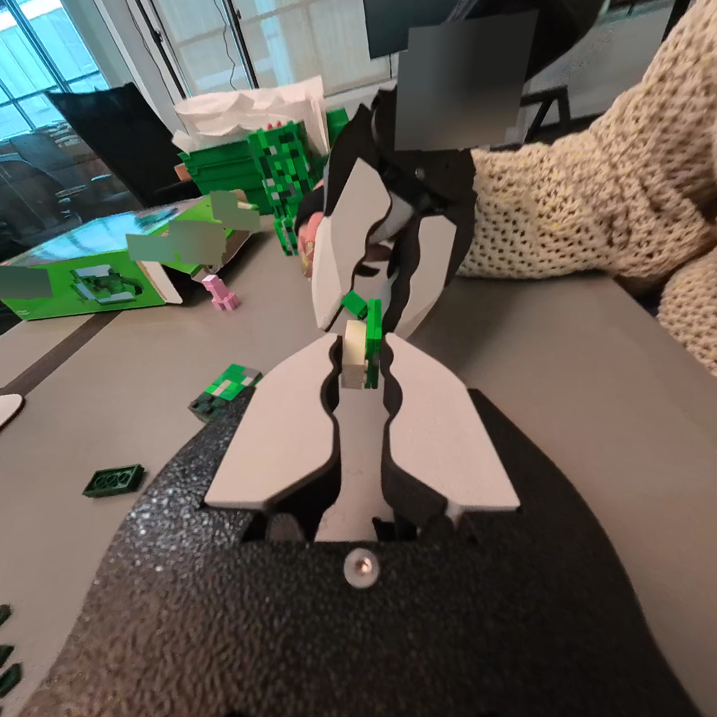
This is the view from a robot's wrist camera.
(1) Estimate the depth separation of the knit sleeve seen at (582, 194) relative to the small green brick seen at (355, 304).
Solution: 10.1 cm.
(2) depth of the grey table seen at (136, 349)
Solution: 33.3 cm.
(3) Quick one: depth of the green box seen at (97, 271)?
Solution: 37.2 cm.
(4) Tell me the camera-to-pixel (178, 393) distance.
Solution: 26.3 cm.
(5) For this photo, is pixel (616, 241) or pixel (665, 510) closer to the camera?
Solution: Pixel (665, 510).
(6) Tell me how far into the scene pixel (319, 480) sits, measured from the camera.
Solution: 6.9 cm.
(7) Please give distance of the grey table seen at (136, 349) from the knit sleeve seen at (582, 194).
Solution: 45.5 cm.
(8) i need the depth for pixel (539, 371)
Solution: 20.5 cm.
